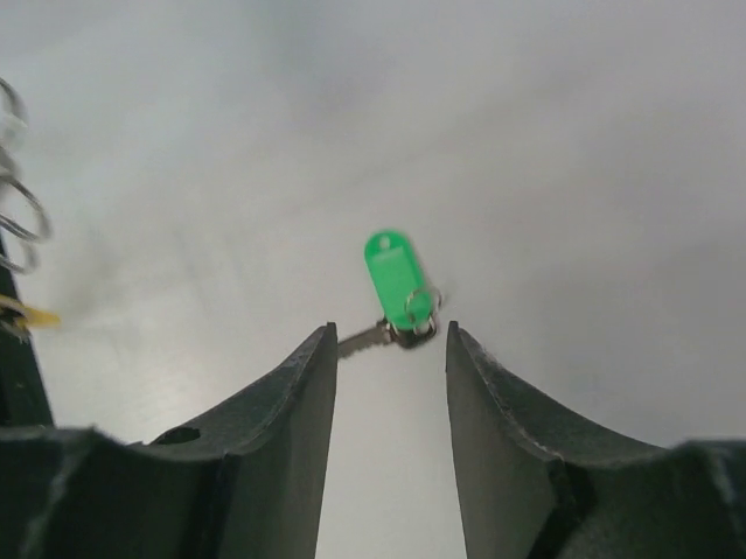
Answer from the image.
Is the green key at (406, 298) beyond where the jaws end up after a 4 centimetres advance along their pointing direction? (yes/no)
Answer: yes
